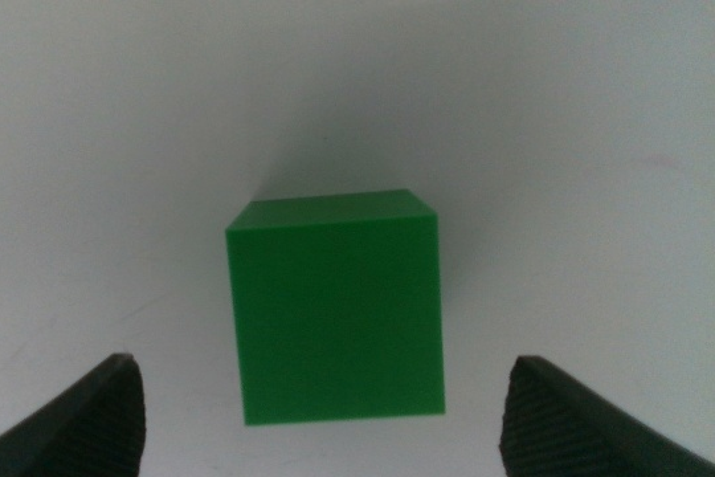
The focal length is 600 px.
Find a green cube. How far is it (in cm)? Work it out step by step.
Location: (334, 253)
Endpoints: (235, 313), (438, 300)
Apparent size = sqrt((438 - 235)**2 + (313 - 300)**2) = 203 px
True size ~ 4.8 cm
Distance from the camera = focal length * true size / apparent size = 600 * 4.8 / 203 = 14.2 cm
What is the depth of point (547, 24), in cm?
16.9
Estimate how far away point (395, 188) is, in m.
0.18
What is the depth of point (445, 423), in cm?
19.6
